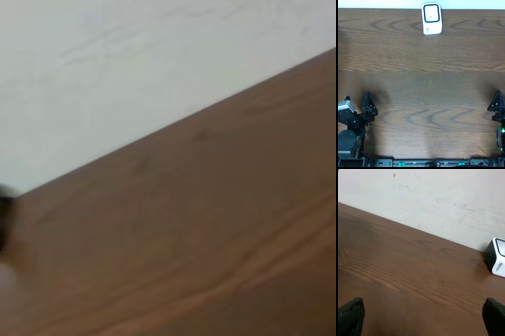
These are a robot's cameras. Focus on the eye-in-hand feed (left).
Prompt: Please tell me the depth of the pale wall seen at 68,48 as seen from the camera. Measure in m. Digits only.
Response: 0.545

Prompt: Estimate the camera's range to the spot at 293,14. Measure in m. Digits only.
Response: 0.578

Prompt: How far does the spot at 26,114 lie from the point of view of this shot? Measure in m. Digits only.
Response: 0.573

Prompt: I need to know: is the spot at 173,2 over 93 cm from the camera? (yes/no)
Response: no

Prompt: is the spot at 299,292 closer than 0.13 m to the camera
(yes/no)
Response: no

